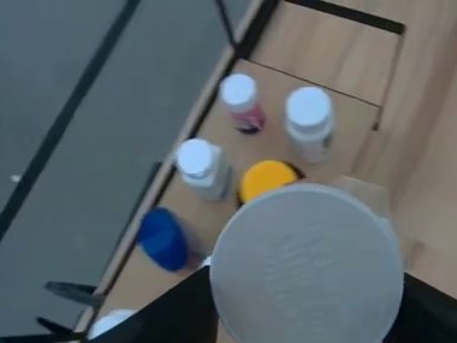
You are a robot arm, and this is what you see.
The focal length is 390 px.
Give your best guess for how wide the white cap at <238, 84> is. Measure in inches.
1.5
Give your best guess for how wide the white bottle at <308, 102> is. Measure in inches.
1.9
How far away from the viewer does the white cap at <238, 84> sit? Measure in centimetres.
41.6
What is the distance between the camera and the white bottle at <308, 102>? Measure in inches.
15.0
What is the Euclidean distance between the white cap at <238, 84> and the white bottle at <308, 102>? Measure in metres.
0.084
